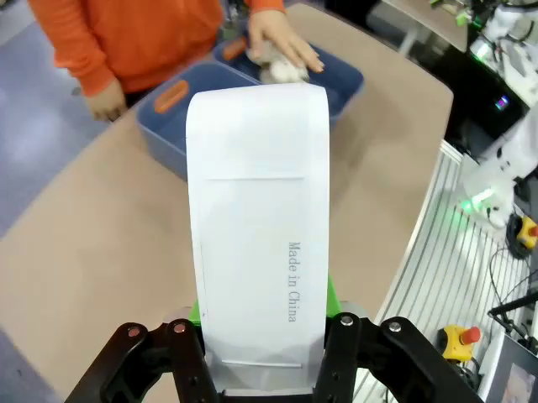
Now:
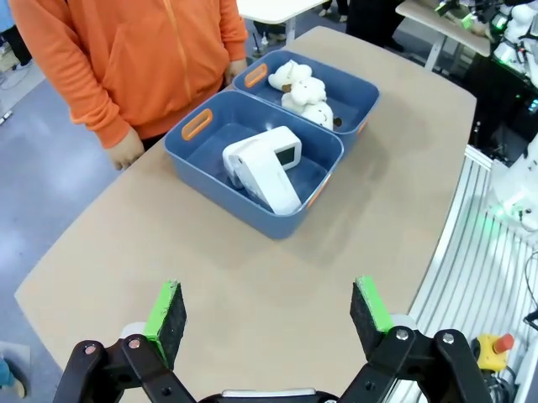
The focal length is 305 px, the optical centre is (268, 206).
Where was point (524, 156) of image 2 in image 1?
[498, 155]
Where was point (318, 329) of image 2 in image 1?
hidden
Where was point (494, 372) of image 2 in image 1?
[460, 362]
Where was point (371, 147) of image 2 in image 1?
[350, 133]
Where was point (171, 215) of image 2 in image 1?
[138, 195]
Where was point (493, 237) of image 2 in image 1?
[461, 231]
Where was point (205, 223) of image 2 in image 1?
[175, 205]
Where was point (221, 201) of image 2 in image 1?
hidden
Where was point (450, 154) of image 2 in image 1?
[426, 146]
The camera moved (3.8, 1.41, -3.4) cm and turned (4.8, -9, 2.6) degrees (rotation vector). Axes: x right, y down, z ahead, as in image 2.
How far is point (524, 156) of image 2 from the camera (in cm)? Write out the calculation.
In image 1: (498, 155)
Lens distortion: too large to triangulate
Estimated depth ≈ 62.7 cm
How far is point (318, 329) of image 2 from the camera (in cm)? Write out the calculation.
In image 1: hidden, so can't triangulate
Estimated depth ≈ 44.0 cm
